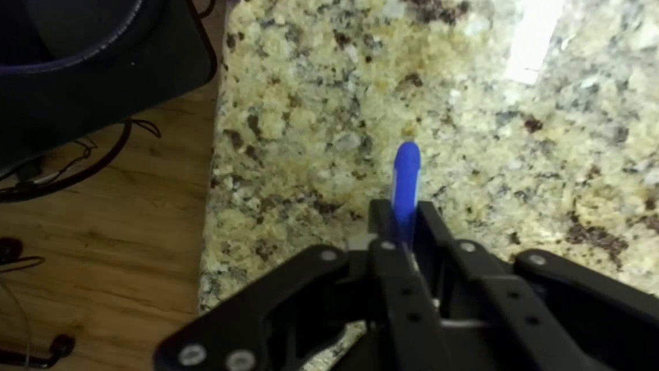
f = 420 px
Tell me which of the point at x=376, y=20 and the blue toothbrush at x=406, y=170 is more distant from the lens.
the point at x=376, y=20
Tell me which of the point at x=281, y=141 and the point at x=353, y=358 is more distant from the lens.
the point at x=281, y=141
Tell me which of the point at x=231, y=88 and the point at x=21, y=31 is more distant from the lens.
the point at x=21, y=31
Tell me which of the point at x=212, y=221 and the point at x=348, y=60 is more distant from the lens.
the point at x=212, y=221
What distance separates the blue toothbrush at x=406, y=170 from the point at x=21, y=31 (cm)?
approx. 32.6cm
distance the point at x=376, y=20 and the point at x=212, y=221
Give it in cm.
approx. 12.9cm
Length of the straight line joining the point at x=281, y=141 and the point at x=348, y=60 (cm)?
approx. 5.0cm
